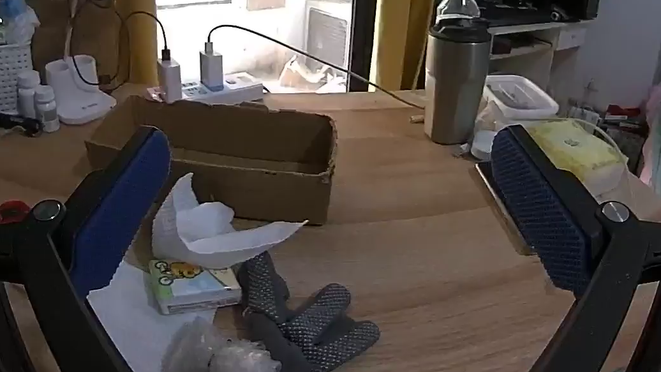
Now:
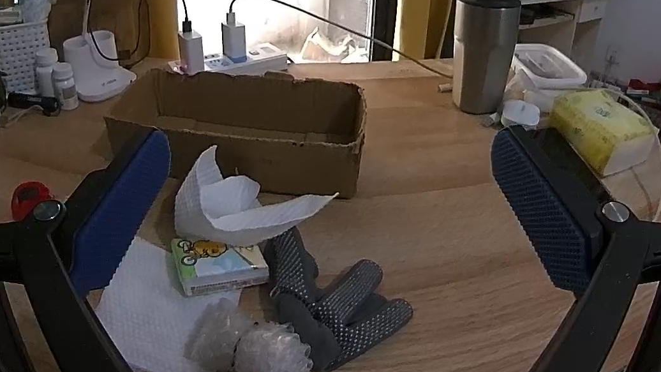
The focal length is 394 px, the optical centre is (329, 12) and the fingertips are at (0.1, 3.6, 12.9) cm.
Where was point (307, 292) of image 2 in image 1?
[277, 312]
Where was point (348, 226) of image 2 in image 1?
[319, 251]
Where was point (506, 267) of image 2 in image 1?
[477, 291]
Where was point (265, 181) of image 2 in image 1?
[239, 207]
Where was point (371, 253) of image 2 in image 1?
[340, 277]
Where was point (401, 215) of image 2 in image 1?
[370, 242]
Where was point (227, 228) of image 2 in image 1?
[202, 251]
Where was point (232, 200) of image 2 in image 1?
[207, 225]
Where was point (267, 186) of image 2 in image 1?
[240, 212]
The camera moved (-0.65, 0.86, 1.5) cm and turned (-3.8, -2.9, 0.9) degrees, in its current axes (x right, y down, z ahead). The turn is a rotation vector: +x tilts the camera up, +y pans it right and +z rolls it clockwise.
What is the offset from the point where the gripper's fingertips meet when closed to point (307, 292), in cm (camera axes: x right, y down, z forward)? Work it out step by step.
In image 1: (277, 312)
Lens distortion: too large to triangulate
Depth: about 21.1 cm
Right of the camera: about -1.5 cm
Down from the camera: about 18.4 cm
Offset = (right, down, depth) - fingertips = (-1.5, 18.4, 21.1) - (0.1, 3.6, 12.9) = (-1.6, 14.8, 8.2) cm
Is that point where the fingertips would close? no
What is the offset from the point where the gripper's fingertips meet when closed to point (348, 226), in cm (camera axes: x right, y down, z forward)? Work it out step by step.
In image 1: (319, 251)
Lens distortion: too large to triangulate
Depth: about 31.0 cm
Right of the camera: about 1.7 cm
Down from the camera: about 18.8 cm
Offset = (right, down, depth) - fingertips = (1.7, 18.8, 31.0) - (0.1, 3.6, 12.9) = (1.6, 15.2, 18.1) cm
Is that point where the fingertips would close? no
